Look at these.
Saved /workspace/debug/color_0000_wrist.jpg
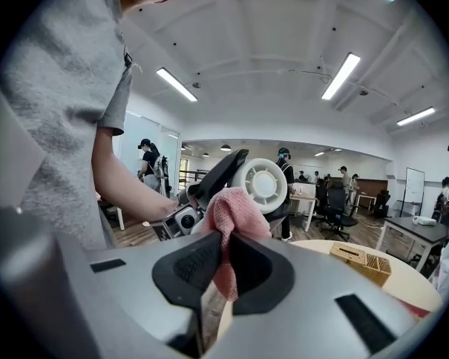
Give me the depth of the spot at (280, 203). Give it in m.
about 0.14 meters

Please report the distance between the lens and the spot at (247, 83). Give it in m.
about 2.58 meters

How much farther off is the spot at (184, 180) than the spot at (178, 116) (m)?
about 1.11 meters

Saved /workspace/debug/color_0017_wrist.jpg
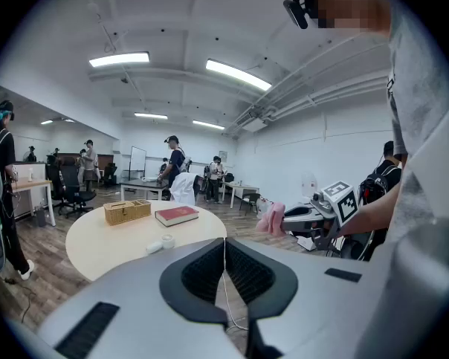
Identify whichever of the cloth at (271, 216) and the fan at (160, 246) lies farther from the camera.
the fan

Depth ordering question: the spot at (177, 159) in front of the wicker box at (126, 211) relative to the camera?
nope

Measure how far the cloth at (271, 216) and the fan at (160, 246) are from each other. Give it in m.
about 0.47 meters

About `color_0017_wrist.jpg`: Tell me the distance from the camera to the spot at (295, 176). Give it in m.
about 2.49 meters

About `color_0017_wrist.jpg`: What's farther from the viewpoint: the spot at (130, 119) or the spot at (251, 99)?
the spot at (130, 119)

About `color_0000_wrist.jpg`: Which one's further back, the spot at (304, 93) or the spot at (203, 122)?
the spot at (203, 122)

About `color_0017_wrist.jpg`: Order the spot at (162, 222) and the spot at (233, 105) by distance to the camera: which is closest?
the spot at (162, 222)

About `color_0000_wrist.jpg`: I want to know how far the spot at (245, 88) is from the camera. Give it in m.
about 2.80 meters

